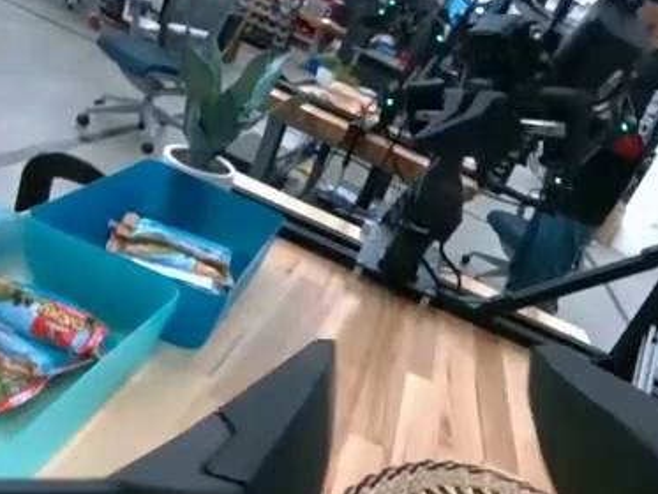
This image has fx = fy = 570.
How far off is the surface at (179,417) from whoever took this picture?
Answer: Maybe 463 millimeters.
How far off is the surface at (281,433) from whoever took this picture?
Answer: Maybe 68 millimeters.
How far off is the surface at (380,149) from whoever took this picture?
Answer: Maybe 2023 millimeters.
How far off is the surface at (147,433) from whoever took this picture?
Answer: Maybe 437 millimeters.
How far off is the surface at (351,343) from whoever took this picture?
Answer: Maybe 668 millimeters.
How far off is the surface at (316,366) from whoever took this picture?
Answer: Maybe 90 millimeters.
